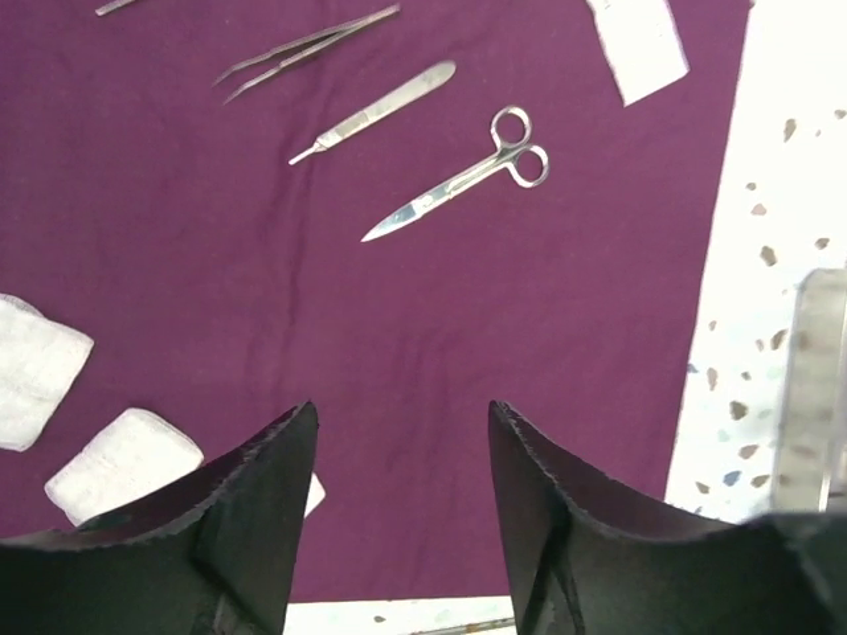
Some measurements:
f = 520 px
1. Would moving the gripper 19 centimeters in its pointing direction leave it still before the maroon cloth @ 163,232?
Nope
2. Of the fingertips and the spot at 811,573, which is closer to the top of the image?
The fingertips are nearer the top of the image than the spot at 811,573.
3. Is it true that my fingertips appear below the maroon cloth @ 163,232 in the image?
Yep.
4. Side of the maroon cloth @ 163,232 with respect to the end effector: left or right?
Hmm, left.
